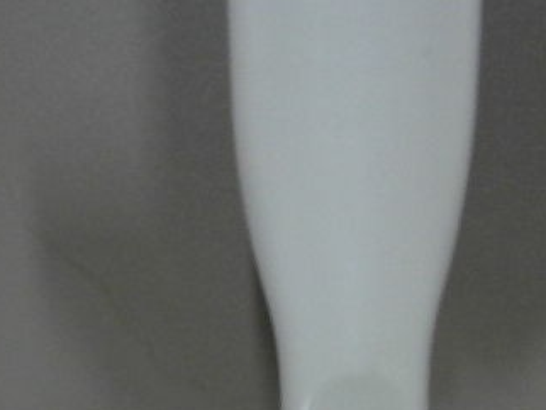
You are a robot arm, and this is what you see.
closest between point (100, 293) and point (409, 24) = point (409, 24)
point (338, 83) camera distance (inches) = 5
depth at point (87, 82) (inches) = 7
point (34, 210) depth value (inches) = 7
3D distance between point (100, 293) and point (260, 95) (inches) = 4
